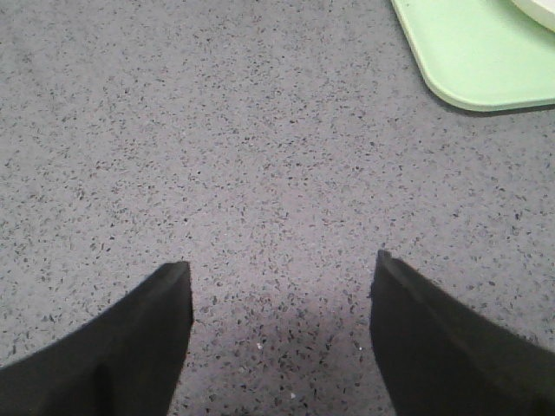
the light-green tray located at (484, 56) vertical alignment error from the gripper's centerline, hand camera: 2.1 inches up.
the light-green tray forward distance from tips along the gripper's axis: 8.6 inches.
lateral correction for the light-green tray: 5.8 inches to the right.
